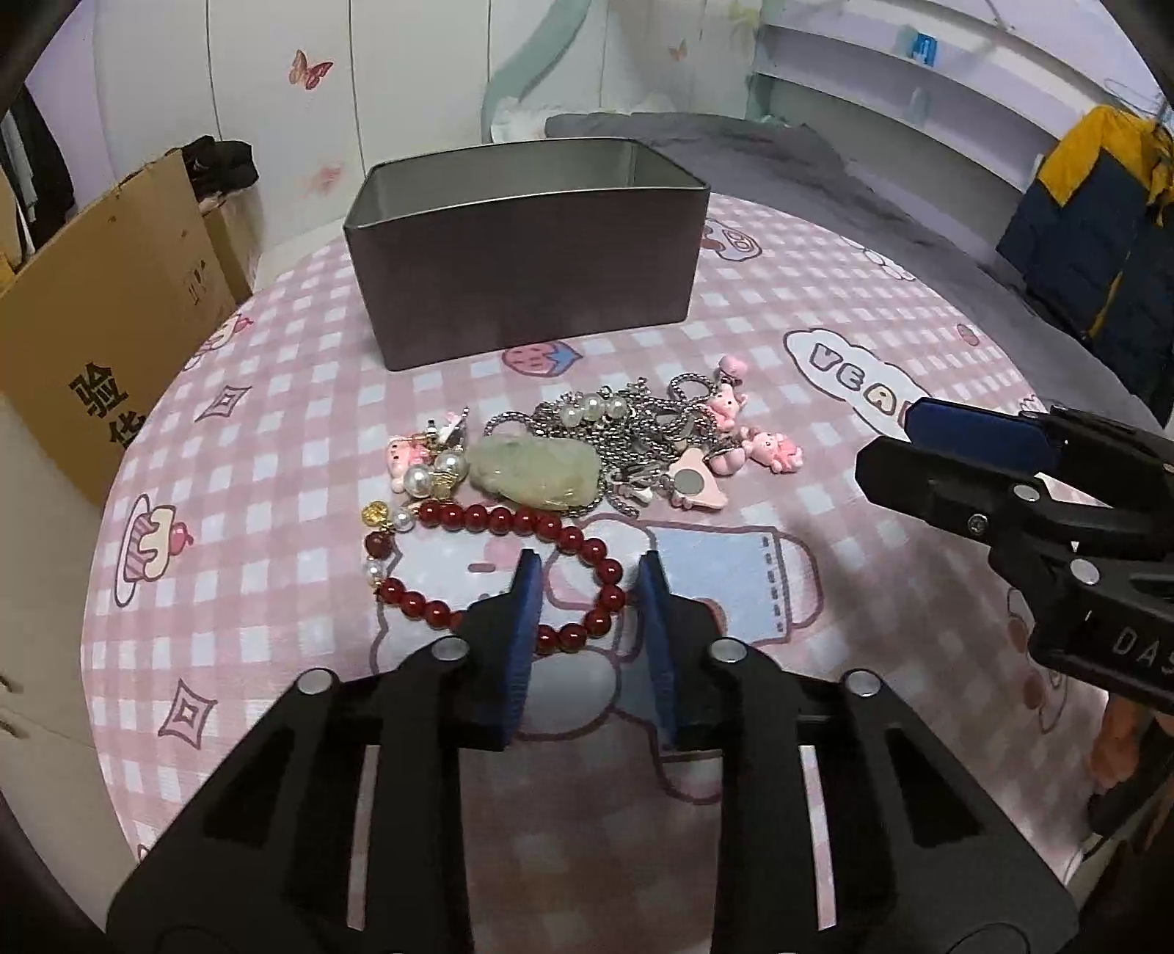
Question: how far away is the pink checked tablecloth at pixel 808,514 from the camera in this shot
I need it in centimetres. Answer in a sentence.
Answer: The distance from the camera to the pink checked tablecloth at pixel 808,514 is 14.0 centimeters.

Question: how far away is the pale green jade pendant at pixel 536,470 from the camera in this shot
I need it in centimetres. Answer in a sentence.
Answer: The distance from the camera to the pale green jade pendant at pixel 536,470 is 13.8 centimeters.

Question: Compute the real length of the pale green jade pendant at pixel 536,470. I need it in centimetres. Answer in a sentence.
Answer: The object referred to as the pale green jade pendant at pixel 536,470 is roughly 4.4 centimeters long.

